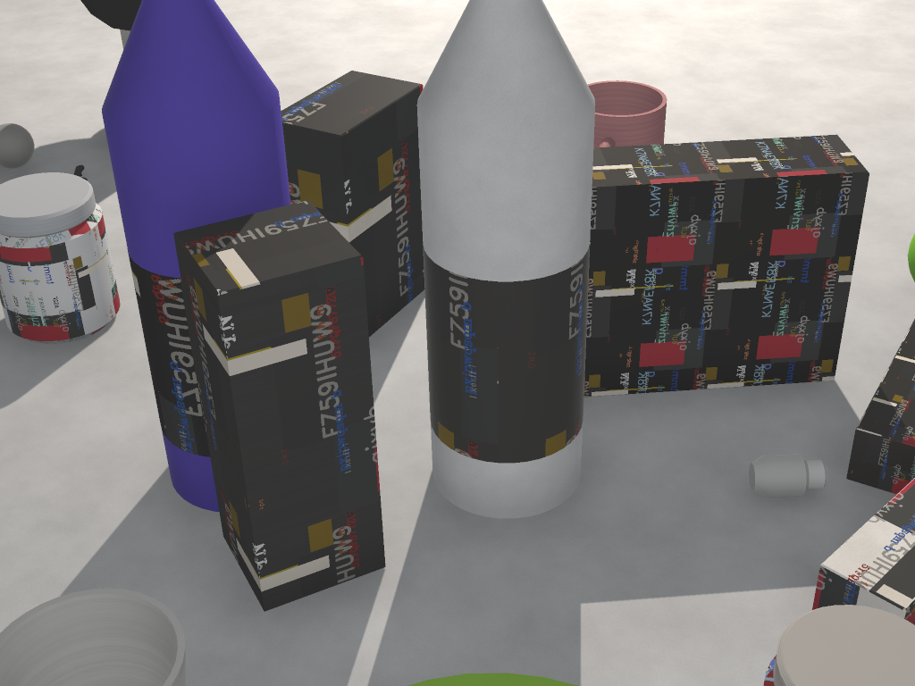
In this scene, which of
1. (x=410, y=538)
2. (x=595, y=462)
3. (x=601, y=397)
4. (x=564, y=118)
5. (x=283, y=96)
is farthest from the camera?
(x=283, y=96)

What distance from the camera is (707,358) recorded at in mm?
796

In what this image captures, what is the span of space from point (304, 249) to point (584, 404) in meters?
0.281

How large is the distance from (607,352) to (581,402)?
0.313 feet

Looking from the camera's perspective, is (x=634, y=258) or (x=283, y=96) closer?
(x=634, y=258)

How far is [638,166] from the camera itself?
747mm

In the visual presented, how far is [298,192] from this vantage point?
817 millimetres

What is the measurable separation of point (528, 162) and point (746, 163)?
0.691 feet

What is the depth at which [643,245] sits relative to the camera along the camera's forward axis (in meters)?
0.748

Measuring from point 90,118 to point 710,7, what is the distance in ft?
2.339

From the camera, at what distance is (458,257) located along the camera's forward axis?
0.626 metres

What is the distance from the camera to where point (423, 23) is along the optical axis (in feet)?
4.685

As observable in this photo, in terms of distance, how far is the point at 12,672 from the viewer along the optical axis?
522mm

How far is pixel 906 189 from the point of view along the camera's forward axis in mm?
1045

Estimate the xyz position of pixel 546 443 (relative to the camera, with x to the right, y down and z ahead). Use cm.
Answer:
(4.9, 5.5, 68.6)

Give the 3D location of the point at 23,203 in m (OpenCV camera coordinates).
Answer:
(-0.290, -0.094, 0.838)

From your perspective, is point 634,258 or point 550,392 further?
point 634,258
